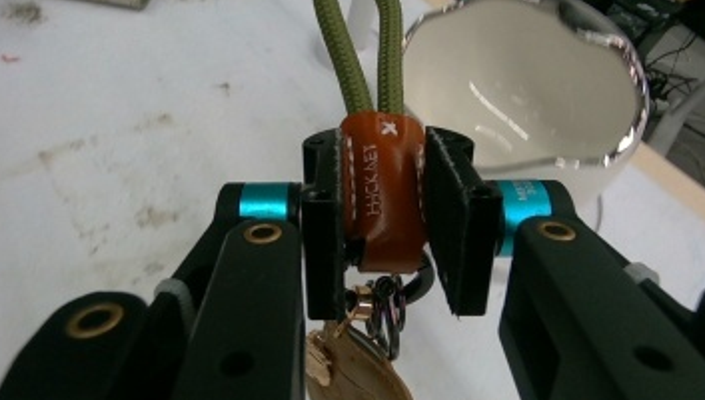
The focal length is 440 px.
[request] Out of the point at (318, 177) and the point at (248, 91), which one is the farther away?
[reply] point at (248, 91)
[request] How far do you reckon the brown leather key fob @ (380, 191) is from the point at (248, 91)? (in cm)
[reply] 22.2
[request] distance camera the brown leather key fob @ (380, 191)
(in cm)
[reply] 11.1
